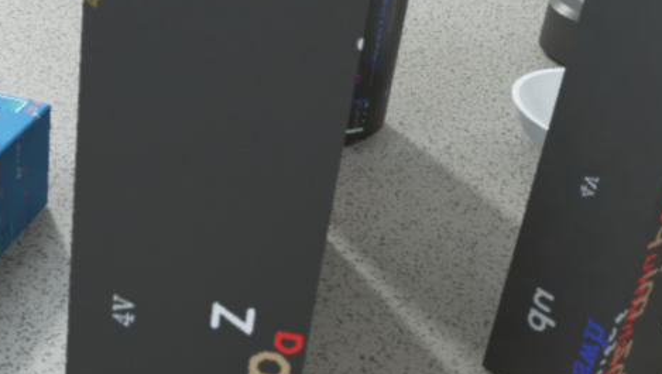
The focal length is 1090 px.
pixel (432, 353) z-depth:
39 centimeters
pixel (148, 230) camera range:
23 centimeters
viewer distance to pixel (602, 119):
33 centimeters
